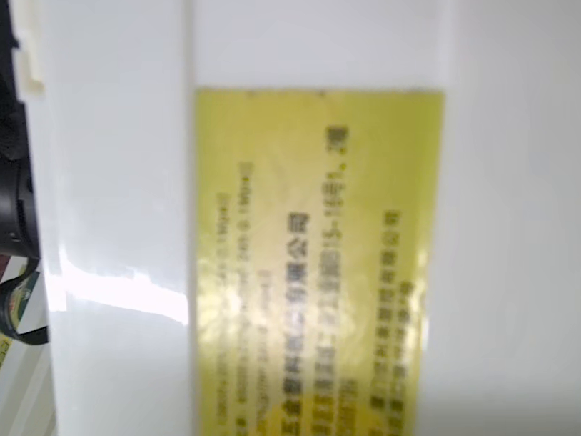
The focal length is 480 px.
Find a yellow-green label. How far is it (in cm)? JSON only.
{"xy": [317, 169], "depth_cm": 5.7}
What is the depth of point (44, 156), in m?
0.064
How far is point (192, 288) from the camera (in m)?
0.063
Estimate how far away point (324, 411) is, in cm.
6.5
